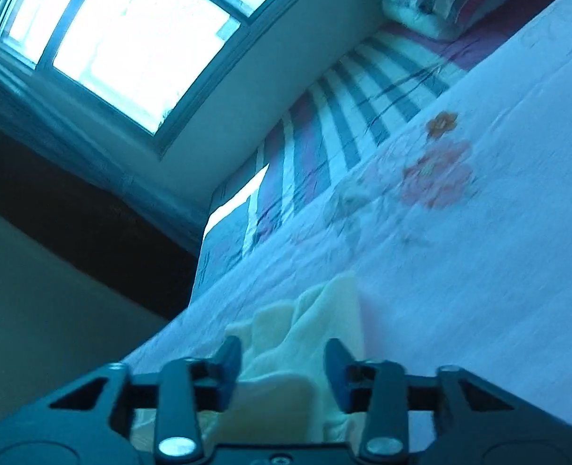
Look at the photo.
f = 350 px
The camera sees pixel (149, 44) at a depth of 162 centimeters.
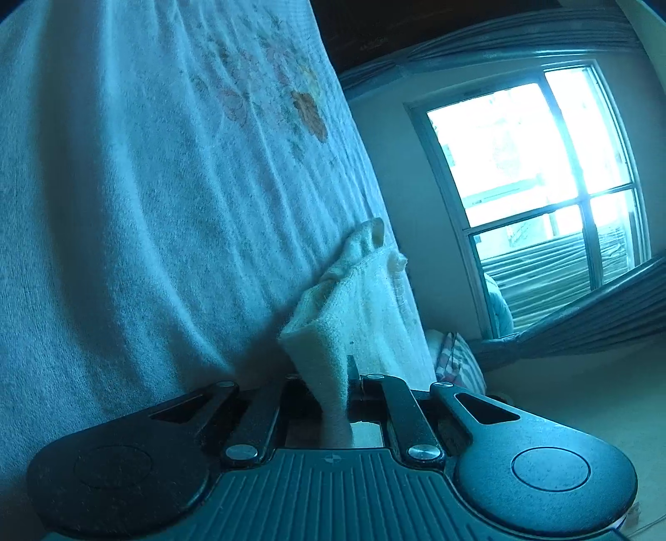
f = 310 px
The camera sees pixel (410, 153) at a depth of 173 centimeters.
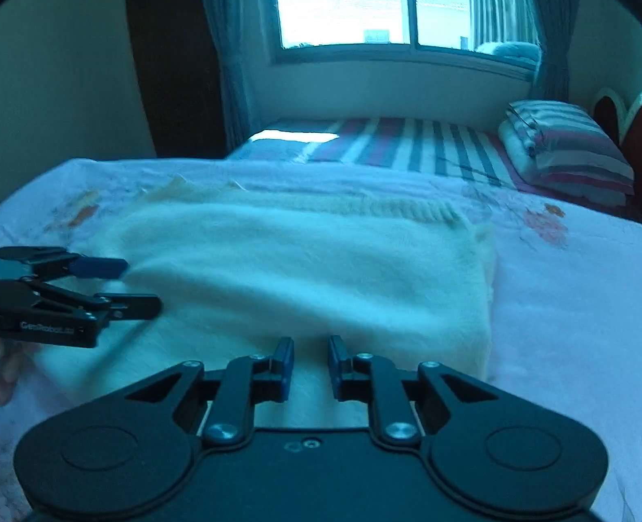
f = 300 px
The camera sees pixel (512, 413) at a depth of 6 centimeters.
